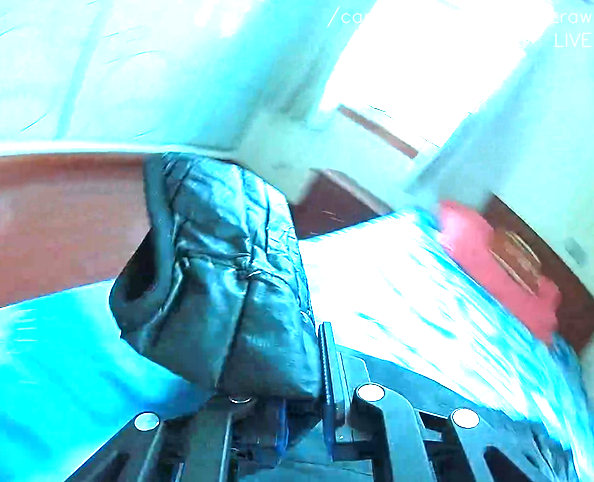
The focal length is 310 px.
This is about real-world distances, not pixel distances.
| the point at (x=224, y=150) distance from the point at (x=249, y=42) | 0.92 metres. |
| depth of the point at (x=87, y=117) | 1.30 metres. |
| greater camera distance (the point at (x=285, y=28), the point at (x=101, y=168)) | The point at (x=285, y=28). |
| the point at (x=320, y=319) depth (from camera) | 0.39 metres. |
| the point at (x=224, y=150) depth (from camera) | 2.36 metres. |
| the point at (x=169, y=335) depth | 0.08 metres. |
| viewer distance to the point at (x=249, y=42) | 1.74 metres. |
